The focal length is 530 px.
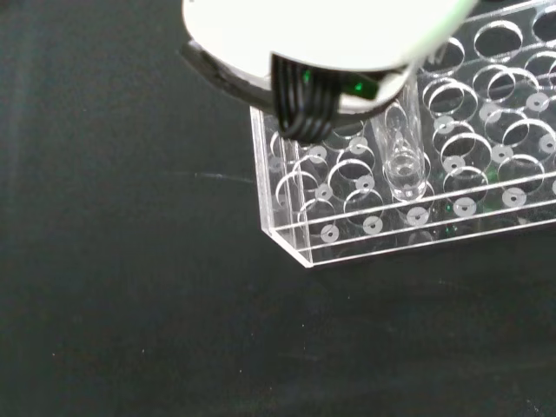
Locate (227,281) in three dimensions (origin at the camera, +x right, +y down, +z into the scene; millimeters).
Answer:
(-31, 42, 308)

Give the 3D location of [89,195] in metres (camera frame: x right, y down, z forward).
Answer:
(-0.129, -0.009, 0.359)

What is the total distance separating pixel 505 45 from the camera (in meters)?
0.299

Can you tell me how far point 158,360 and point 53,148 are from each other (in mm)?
177

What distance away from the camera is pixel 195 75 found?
1.192ft

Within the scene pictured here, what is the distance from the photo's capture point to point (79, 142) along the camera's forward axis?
0.376 meters

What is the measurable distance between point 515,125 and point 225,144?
0.168 metres

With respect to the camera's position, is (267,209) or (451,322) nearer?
(267,209)

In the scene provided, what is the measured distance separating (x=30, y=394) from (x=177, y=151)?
17.4 cm

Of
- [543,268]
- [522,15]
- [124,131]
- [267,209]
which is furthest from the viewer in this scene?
[124,131]

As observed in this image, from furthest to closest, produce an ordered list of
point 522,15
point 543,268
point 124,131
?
point 124,131
point 522,15
point 543,268

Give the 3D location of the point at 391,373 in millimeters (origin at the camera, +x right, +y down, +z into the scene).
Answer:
(55, 81, 265)

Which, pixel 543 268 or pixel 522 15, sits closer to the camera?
pixel 543 268

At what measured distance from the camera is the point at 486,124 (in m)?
0.286

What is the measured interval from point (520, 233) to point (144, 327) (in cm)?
21.4

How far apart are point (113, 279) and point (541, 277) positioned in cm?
24.1

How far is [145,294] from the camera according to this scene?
0.321 metres

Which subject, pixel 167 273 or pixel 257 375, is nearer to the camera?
pixel 257 375

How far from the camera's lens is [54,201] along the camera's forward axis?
0.366m

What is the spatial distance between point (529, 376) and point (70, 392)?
9.84 inches

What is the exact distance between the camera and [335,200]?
0.295 meters

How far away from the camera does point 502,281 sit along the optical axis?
0.861ft

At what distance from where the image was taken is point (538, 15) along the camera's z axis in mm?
299
